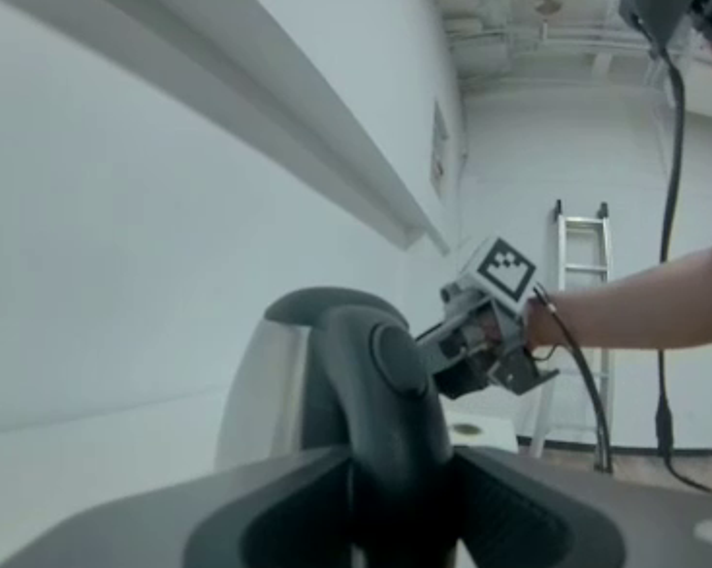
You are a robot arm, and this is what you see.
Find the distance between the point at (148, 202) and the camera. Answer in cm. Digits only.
43.7
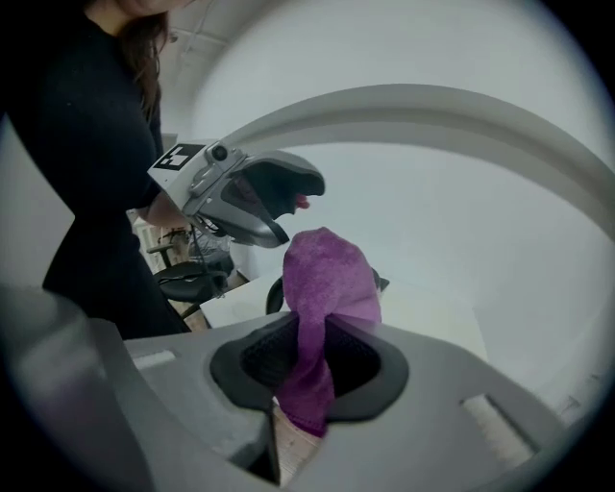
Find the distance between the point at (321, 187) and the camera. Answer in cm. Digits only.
12.8
